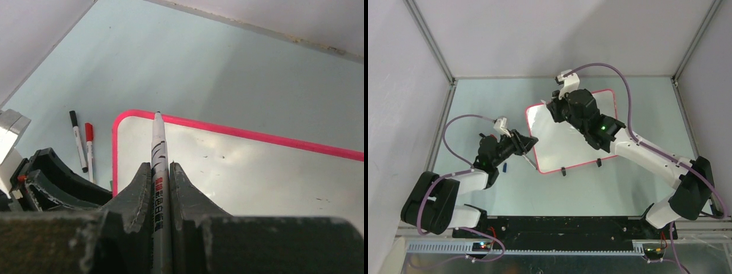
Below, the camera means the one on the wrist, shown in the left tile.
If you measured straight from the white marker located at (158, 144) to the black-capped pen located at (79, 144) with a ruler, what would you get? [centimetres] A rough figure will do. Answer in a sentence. Taking depth into account, the white marker located at (158, 144) and the black-capped pen located at (79, 144) are 39 cm apart.
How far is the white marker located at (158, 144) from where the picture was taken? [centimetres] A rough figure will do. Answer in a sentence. The range from the camera to the white marker located at (158, 144) is 14 cm.
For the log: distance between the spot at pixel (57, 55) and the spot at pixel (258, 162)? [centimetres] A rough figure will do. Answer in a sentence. The actual distance between the spot at pixel (57, 55) and the spot at pixel (258, 162) is close to 57 cm.
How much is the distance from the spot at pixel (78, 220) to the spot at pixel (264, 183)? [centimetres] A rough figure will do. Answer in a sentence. The distance of the spot at pixel (78, 220) from the spot at pixel (264, 183) is about 23 cm.
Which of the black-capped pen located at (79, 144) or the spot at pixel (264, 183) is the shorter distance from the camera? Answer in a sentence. Of the two, the black-capped pen located at (79, 144) and the spot at pixel (264, 183), the one nearest the camera is the spot at pixel (264, 183).
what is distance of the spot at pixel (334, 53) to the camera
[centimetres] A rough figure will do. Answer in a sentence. Relative to the camera, the spot at pixel (334, 53) sits at a depth of 51 cm.
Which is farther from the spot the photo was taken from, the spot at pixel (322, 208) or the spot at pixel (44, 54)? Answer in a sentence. Given the spot at pixel (322, 208) and the spot at pixel (44, 54), the farther one from the lens is the spot at pixel (44, 54).
